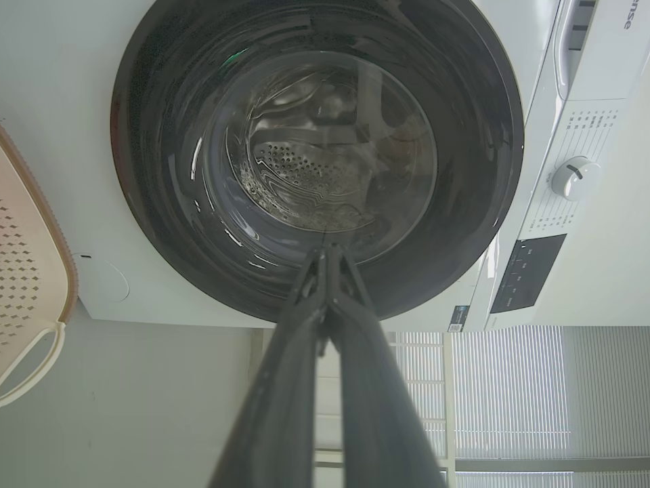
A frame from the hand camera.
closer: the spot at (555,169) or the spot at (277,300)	spot at (555,169)
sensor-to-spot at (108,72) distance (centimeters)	38.1
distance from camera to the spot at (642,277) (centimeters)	55.9
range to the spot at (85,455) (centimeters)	67.5
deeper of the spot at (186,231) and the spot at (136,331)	spot at (136,331)
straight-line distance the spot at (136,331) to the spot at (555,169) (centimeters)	93.7
